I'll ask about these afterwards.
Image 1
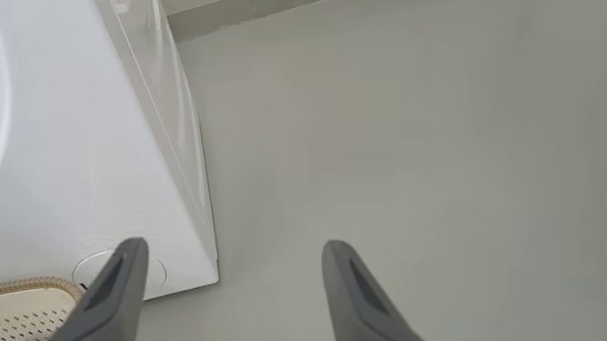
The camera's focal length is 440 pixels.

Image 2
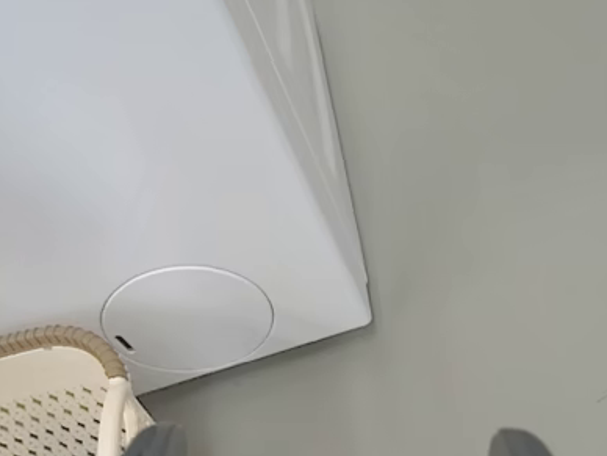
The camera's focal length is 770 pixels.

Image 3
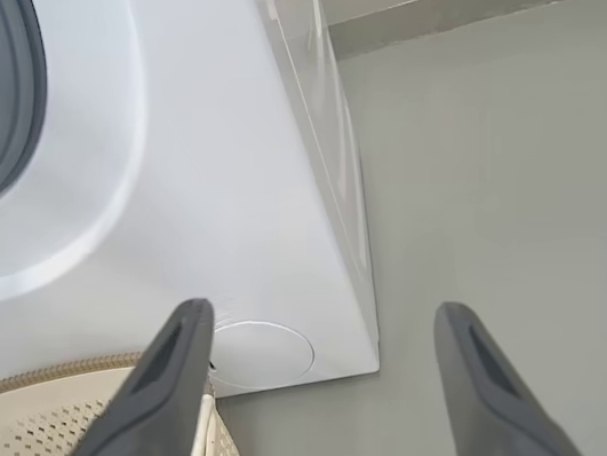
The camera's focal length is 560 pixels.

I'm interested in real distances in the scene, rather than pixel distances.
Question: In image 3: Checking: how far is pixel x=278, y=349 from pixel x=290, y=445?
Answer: 3.8 inches

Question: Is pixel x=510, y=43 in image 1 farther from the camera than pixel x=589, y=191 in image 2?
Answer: Yes

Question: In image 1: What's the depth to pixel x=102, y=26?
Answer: 11.7 inches

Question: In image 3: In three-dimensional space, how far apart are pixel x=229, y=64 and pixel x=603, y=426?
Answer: 16.1 inches

